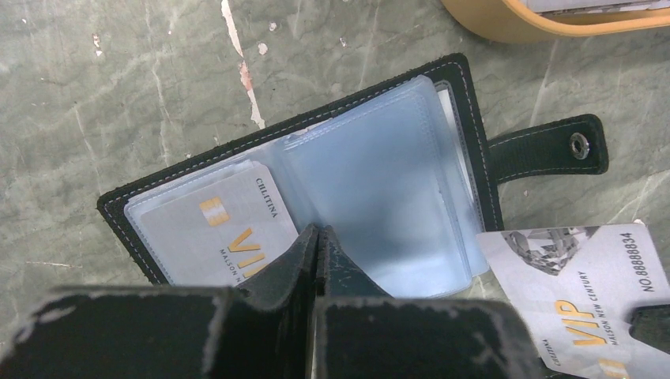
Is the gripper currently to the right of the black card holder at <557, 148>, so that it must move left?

No.

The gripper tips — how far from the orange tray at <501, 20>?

10.1 cm.

